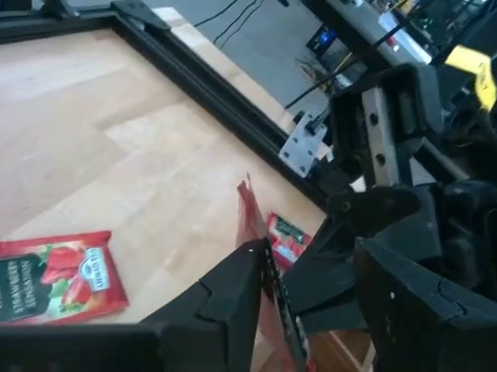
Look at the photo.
Along the gripper's pointing direction, the red strawberry sachet at 56,283 lies ahead of the fingertips by 93 millimetres.
To line the gripper up with the red strawberry sachet at 56,283, it should move 159 millimetres left and 82 millimetres down.
